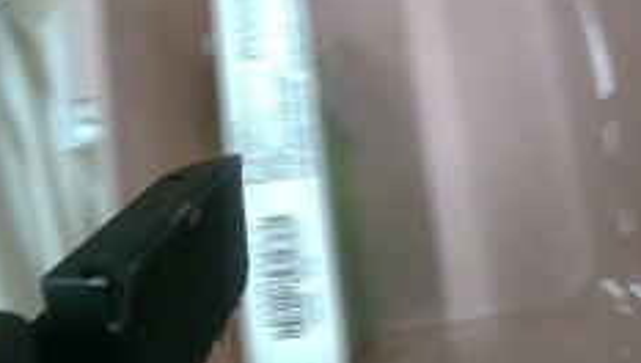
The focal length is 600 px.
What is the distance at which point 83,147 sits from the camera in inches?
12.37

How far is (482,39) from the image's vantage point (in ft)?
0.891

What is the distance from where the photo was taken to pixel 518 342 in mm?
230

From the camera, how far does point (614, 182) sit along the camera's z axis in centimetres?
25.3

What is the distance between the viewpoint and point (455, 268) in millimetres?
266

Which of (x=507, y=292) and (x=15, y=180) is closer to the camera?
(x=507, y=292)

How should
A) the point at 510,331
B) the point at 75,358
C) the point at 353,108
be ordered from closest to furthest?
the point at 75,358 → the point at 510,331 → the point at 353,108

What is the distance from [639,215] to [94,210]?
0.842 feet

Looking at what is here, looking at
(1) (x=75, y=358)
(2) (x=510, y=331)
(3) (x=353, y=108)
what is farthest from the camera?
(3) (x=353, y=108)

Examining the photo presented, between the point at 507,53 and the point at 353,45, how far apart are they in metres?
0.073

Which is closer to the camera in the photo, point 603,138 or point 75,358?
point 75,358

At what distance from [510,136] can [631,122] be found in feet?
0.176

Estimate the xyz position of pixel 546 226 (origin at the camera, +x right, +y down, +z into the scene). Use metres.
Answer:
(0.102, 0.021, 0.259)

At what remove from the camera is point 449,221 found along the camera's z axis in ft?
0.879

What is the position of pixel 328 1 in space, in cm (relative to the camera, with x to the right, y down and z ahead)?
(0.5, -8.7, 28.9)

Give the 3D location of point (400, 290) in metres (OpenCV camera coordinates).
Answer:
(0.037, 0.049, 0.270)

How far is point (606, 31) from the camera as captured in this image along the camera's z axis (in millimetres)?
251

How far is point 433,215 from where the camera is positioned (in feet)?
0.885

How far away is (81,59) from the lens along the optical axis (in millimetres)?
308

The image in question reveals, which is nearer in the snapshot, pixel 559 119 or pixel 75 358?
pixel 75 358

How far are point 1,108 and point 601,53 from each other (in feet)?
0.931

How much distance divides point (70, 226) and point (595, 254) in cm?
24.6

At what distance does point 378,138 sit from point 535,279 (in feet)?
0.314
